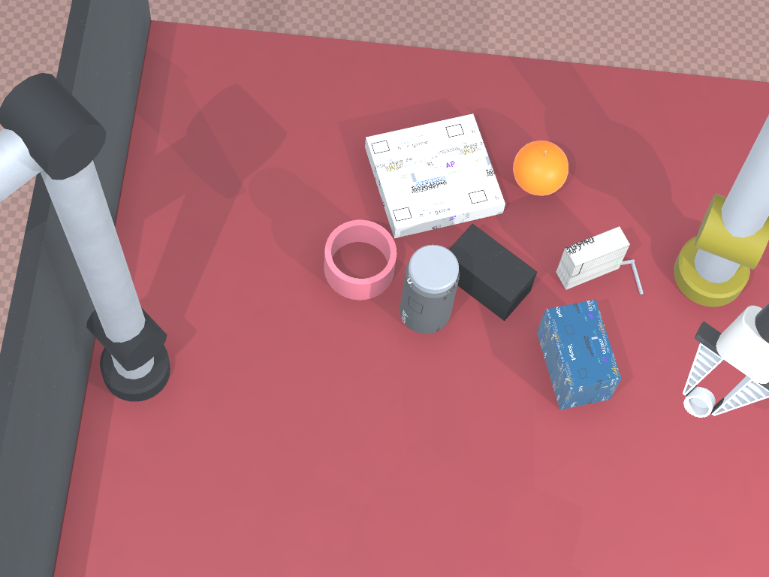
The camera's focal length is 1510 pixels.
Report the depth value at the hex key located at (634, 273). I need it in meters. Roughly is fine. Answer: The hex key located at (634, 273) sits about 2.0 metres away.
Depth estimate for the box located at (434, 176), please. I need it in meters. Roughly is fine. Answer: About 2.0 metres.
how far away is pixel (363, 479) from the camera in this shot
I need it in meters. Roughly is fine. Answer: Maybe 1.9 metres.
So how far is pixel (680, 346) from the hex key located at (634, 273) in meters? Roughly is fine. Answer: 0.1 metres or so.
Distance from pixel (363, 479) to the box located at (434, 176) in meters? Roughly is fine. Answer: 0.4 metres
